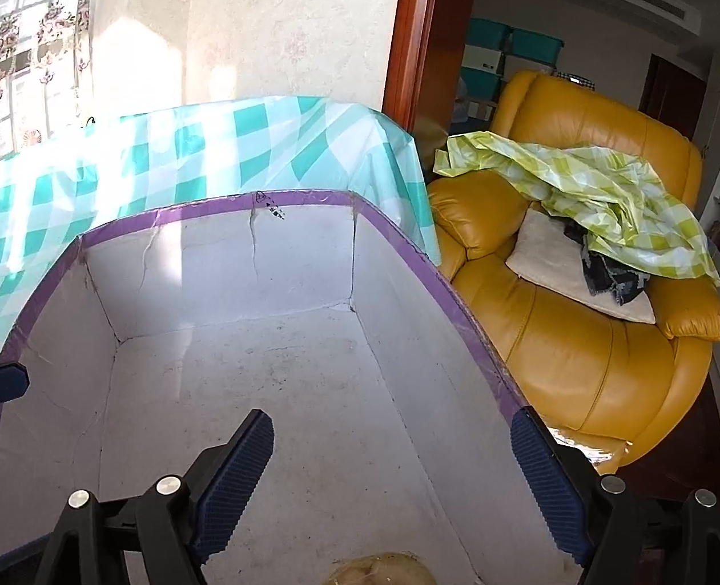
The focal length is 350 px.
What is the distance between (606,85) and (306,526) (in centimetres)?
475.7

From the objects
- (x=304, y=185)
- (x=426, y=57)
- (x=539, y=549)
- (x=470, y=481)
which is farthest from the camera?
(x=426, y=57)

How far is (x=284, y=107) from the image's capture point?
0.541 m

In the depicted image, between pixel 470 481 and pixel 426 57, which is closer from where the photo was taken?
pixel 470 481

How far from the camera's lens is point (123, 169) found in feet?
1.642

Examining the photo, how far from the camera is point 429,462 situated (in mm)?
209

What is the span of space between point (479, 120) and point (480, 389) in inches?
150.19

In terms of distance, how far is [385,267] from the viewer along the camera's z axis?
250 millimetres

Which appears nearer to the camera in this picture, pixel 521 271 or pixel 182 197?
pixel 182 197

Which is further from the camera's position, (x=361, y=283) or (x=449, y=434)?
(x=361, y=283)

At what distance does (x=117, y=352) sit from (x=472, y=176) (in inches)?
35.80

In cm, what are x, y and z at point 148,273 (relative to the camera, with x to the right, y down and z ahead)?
(-18.2, -1.9, 26.2)

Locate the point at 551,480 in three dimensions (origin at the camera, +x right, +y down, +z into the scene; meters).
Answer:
(0.048, 0.047, 0.070)

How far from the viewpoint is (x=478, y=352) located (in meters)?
0.156

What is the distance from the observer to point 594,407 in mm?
630

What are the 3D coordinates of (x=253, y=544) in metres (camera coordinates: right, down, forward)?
(-0.069, 0.149, 0.165)

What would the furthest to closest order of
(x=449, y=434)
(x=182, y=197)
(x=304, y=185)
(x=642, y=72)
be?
1. (x=642, y=72)
2. (x=182, y=197)
3. (x=304, y=185)
4. (x=449, y=434)

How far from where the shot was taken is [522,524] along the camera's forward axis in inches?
4.65

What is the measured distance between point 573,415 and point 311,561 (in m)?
0.725

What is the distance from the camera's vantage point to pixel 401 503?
0.195 meters

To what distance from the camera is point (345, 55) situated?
0.659m

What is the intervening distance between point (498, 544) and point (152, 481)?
0.733 feet

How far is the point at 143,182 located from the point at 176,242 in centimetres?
37.1
